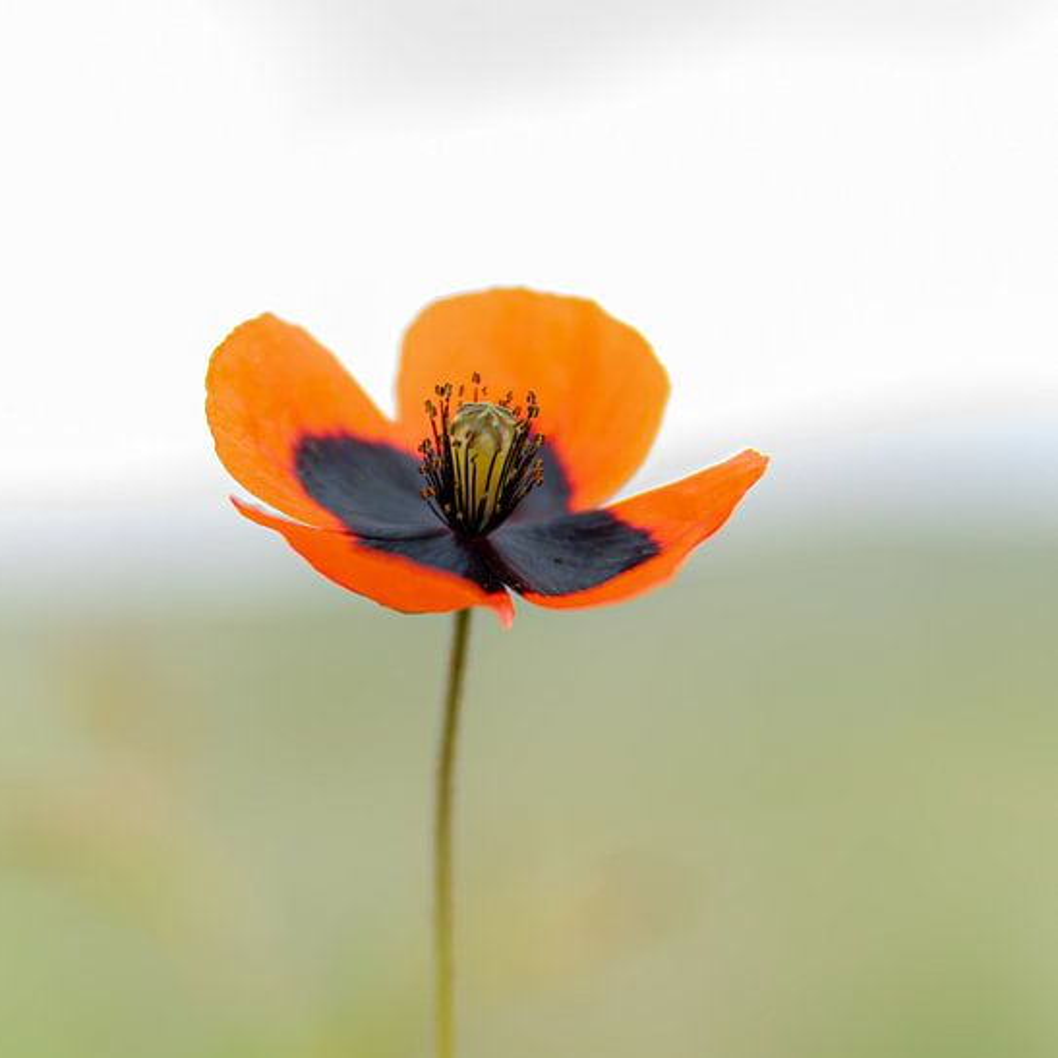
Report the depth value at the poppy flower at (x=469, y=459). 21.4cm
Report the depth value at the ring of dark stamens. 21.5cm
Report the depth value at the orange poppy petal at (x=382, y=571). 18.3cm
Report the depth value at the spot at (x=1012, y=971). 46.5cm
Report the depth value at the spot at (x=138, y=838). 32.7cm
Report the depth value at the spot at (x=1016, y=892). 47.2cm
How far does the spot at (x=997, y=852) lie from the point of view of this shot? 48.4cm
